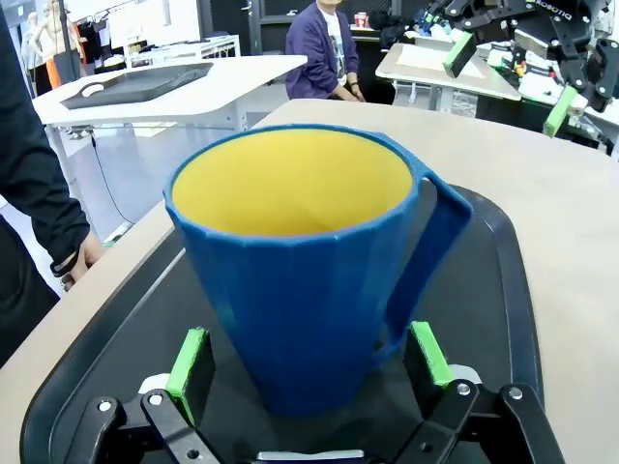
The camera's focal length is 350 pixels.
Question: Let me know whether the dark blue mug at (x=309, y=262) is farther from the camera than 4.8 inches.
Answer: Nope

Question: From the camera's point of view, is the spot at pixel (x=575, y=239) more than 5 inches away?
Answer: Yep

Question: Which is closer to where the photo was taken from, the spot at pixel (x=92, y=208) or the spot at pixel (x=219, y=298)? Reply in plain English.
Answer: Between the spot at pixel (x=219, y=298) and the spot at pixel (x=92, y=208), the nearer to the camera turns out to be the spot at pixel (x=219, y=298).

Question: So how far is the spot at pixel (x=465, y=355) from the spot at pixel (x=219, y=298)? Roughly is fine. Reply in plain English.
Answer: The segment joining the spot at pixel (x=465, y=355) and the spot at pixel (x=219, y=298) has a length of 6 inches.

Question: What distance is there between the spot at pixel (x=92, y=208) and the dark blue mug at (x=309, y=262)? Roughly is fine. Reply in plain English.
Answer: The spot at pixel (x=92, y=208) and the dark blue mug at (x=309, y=262) sit about 93 inches from each other.

